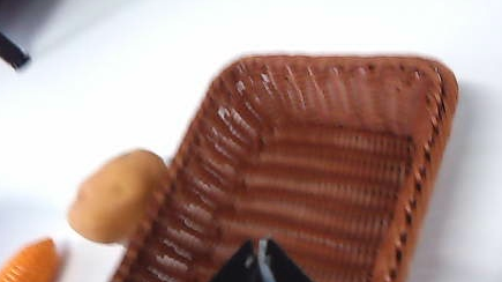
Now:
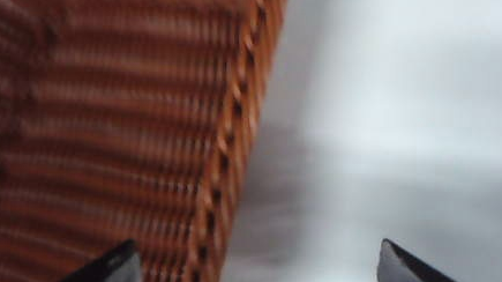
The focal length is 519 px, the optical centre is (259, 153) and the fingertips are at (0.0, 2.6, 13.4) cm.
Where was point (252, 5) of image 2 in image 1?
[427, 125]
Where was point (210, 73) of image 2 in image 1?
[382, 174]
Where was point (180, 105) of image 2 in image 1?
[358, 195]
